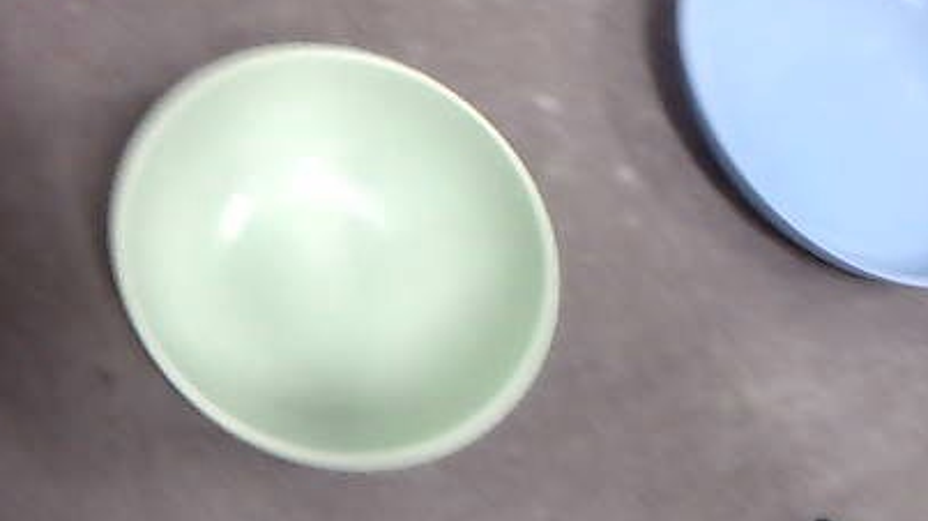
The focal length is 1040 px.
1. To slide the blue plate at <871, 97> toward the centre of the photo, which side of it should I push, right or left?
right
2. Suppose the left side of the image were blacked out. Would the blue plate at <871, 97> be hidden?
no
